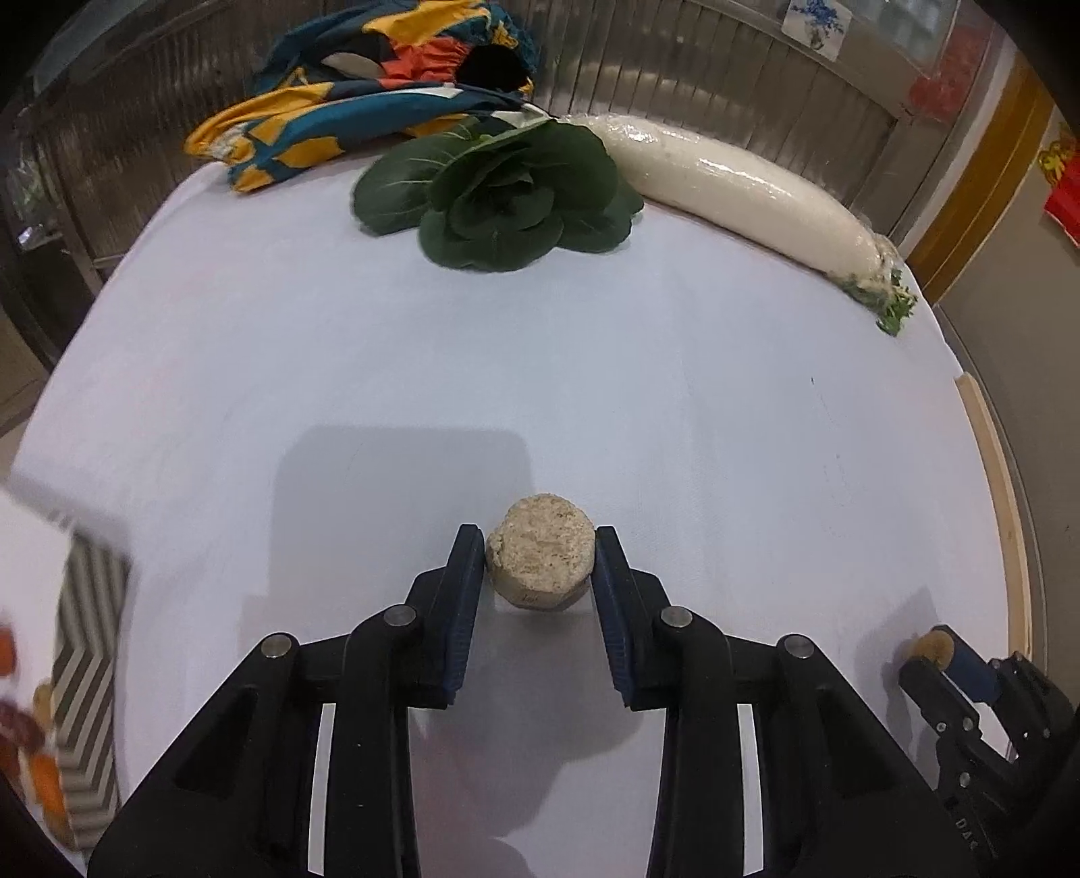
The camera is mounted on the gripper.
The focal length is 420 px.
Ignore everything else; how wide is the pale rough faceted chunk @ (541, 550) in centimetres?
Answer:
2.9
